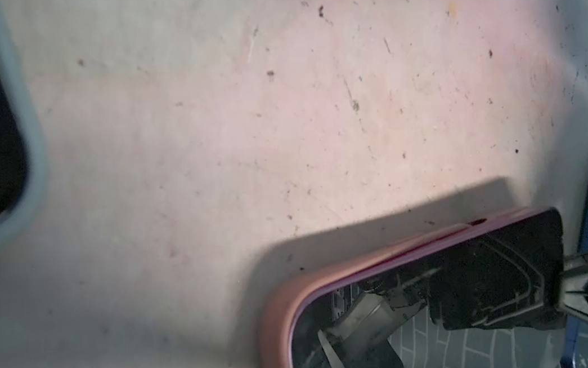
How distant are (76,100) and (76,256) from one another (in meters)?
0.027

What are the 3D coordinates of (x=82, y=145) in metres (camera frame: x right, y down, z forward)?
(-0.040, -0.006, 0.076)

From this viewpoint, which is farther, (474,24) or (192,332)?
(474,24)

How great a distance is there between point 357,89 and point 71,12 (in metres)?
0.075

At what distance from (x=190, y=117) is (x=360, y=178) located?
54mm

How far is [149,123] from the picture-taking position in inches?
3.29

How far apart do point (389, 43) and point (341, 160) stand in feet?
0.149

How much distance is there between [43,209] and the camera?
0.071 m

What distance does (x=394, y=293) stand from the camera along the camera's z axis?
0.105 metres

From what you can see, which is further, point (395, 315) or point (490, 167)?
point (490, 167)

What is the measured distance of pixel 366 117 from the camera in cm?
12.2

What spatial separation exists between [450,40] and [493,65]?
3.6 centimetres

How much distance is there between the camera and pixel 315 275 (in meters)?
0.097

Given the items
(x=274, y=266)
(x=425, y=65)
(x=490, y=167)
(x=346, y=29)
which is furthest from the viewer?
(x=490, y=167)

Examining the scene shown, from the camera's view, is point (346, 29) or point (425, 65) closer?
point (346, 29)

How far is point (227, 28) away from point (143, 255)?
5.3cm

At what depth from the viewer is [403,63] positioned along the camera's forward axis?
13.6 centimetres

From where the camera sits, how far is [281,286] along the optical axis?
0.097 metres

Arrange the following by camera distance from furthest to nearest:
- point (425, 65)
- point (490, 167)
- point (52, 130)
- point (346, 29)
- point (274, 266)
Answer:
point (490, 167), point (425, 65), point (346, 29), point (274, 266), point (52, 130)

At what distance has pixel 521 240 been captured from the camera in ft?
0.493

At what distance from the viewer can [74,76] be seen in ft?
0.252

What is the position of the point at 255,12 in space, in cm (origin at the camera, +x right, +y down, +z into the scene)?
(-0.9, -3.9, 10.2)

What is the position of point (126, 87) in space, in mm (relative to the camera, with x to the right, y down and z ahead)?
(-34, -17, 82)
